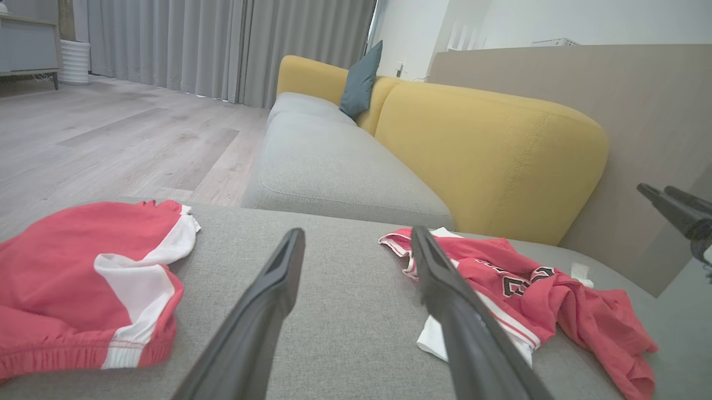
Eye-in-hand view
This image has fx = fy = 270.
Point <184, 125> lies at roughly 1972 millimeters from the camera.
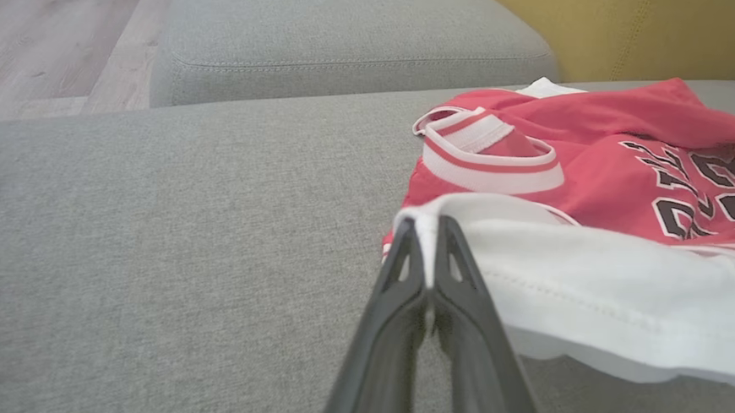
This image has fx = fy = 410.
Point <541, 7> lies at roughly 653 millimeters from the camera.
